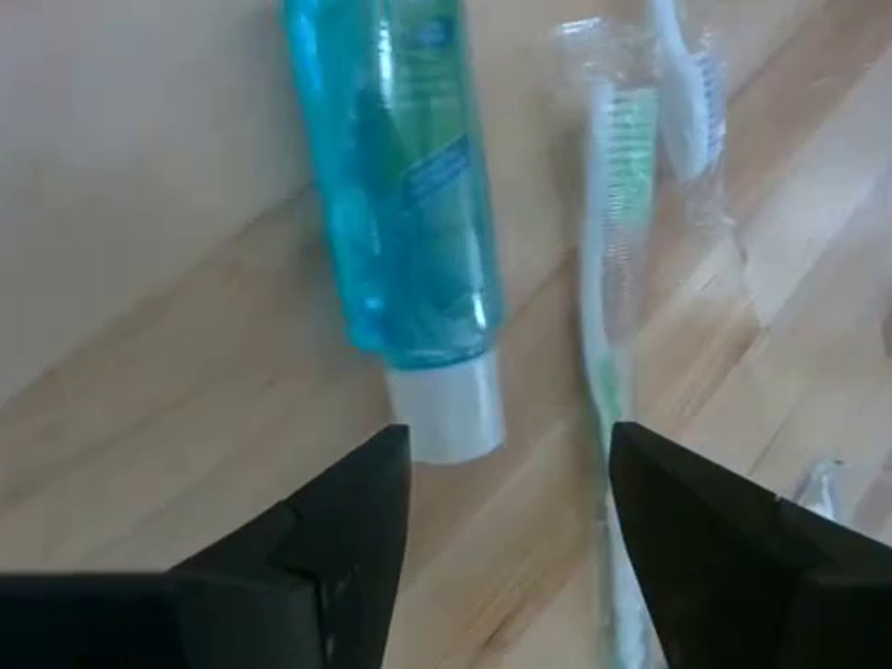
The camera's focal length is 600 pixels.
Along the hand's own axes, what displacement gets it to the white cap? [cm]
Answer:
It needs 1.4 cm left, 0.2 cm up and 1.6 cm forward.
